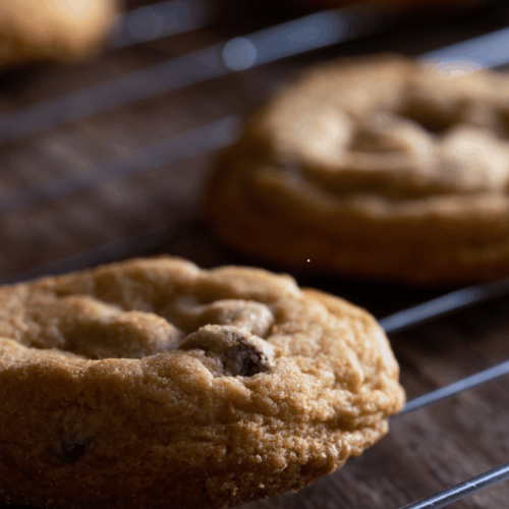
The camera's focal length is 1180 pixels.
Seen from the camera, of pixel [241, 434] and pixel [199, 291] the further one is pixel [199, 291].
Along the camera's viewing axis, the chocolate chip seen at [232, 349] is 0.16 metres out.
The camera sees pixel [505, 362] at a depth of 0.20 metres.
From the lens, pixel [53, 319] is about 0.17 metres away.
Measured point to point, pixel [53, 319] and the chocolate chip seen at [232, 349] are 0.03 metres apart.
